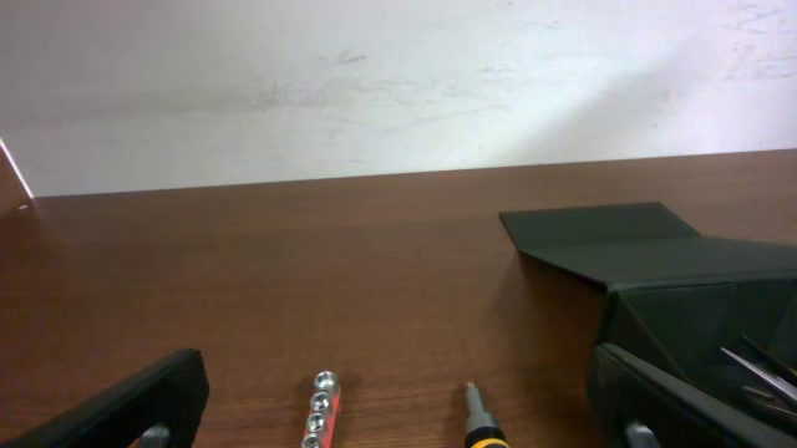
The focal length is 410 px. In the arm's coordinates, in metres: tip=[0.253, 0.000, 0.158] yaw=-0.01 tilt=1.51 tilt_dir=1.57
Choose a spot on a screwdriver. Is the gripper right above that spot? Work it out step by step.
Screwdriver: pixel (488, 429)
Where the gripper would land: below the picture
Offset right in the picture ≈ 0.045 m
Offset up in the picture ≈ 0.079 m
Picture right, in the arm's axes = (cos(yaw), sin(yaw)) = (cos(-0.01), sin(-0.01)) = (1.000, -0.010)
Picture up, in the arm's axes = (-sin(yaw), cos(yaw)) = (0.010, 1.000)
Move = offset right × picture right + offset up × picture up = 0.045 × (1.000, -0.010) + 0.079 × (0.010, 1.000) = (0.046, 0.079) m
Goal = tip + move = (0.253, 0.000) + (0.046, 0.079) = (0.299, 0.079) m
Distance to move = √(0.046² + 0.079²) = 0.091 m
Lined up (within 0.02 m)? 0.091 ≥ 0.02, so no
